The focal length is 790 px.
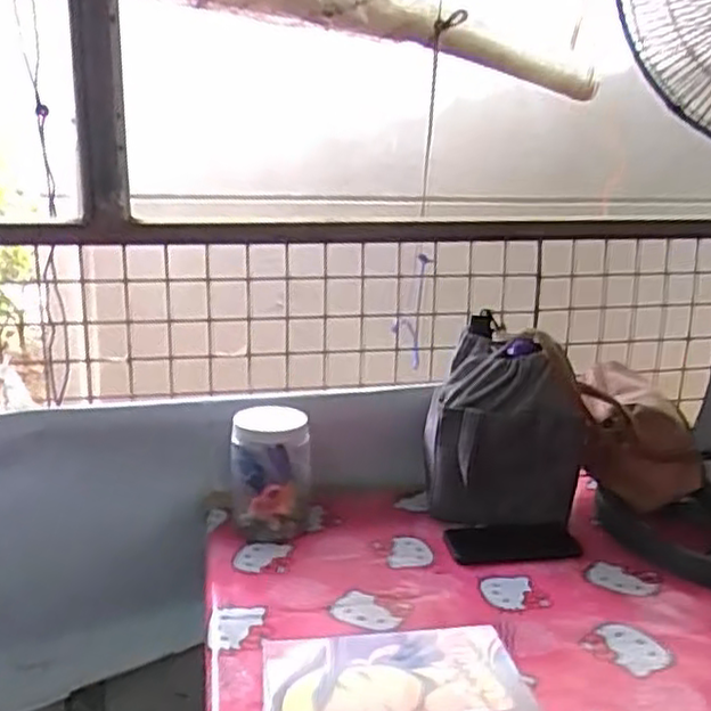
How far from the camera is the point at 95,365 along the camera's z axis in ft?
3.534

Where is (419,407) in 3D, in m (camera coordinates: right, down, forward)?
(0.090, 0.072, 1.097)

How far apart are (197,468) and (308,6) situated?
1216 mm

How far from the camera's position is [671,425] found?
3.489ft

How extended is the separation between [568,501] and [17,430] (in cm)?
74.9

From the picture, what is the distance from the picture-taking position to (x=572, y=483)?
108.8 cm

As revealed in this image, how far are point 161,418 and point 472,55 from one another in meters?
1.476

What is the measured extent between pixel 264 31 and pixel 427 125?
1.691 ft

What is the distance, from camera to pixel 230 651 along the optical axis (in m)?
0.793

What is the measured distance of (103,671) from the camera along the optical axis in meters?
1.089

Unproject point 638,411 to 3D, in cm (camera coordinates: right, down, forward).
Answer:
(38.1, 7.6, 106.4)

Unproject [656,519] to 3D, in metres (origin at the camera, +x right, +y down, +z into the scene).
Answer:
(0.414, 0.225, 1.086)

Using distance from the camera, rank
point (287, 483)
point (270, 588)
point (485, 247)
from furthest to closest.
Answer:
1. point (485, 247)
2. point (287, 483)
3. point (270, 588)

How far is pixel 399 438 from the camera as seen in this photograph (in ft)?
3.668

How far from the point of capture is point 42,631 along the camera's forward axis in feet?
3.468

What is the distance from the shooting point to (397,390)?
1131 millimetres

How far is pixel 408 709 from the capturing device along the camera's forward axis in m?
0.590

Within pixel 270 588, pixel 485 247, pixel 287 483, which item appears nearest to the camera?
pixel 270 588

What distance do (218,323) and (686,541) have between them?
0.694 m

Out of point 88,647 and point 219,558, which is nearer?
point 219,558

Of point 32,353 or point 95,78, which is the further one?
point 32,353

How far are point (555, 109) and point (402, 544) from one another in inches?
68.70

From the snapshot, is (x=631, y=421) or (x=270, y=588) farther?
(x=631, y=421)
